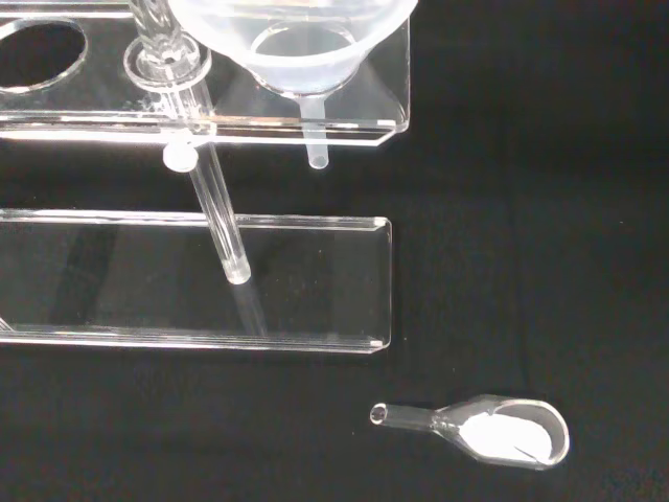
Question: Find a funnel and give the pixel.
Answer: (302, 47)

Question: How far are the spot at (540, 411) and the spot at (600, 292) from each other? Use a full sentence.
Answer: In the real scene, the spot at (540, 411) and the spot at (600, 292) are separated by 97mm, point to point.

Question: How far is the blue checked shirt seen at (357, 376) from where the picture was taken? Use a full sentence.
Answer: This image doesn't seem to have a blue checked shirt in it.

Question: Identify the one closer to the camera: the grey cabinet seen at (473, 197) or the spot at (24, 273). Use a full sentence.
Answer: I don't see the grey cabinet anywhere in the frame.

